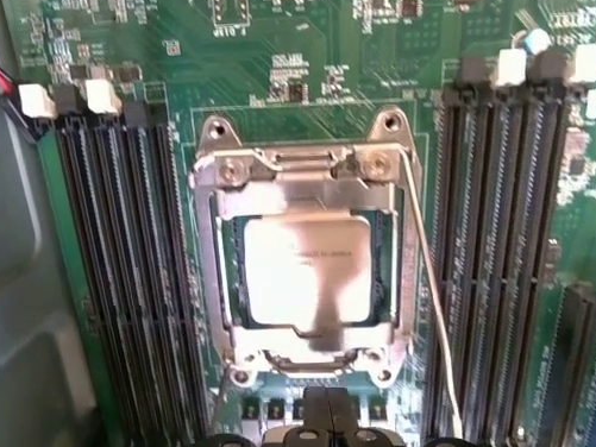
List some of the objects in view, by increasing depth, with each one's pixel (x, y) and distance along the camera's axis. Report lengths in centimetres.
black RAM slot: [553, 113], 14.1 cm
black RAM slot: [455, 108], 14.3 cm
black RAM slot: [160, 139], 15.2 cm
black RAM slot: [74, 164], 15.7 cm
black expansion slot: [120, 172], 15.9 cm
silver CPU processor: [308, 251], 16.0 cm
black RAM slot: [110, 216], 16.5 cm

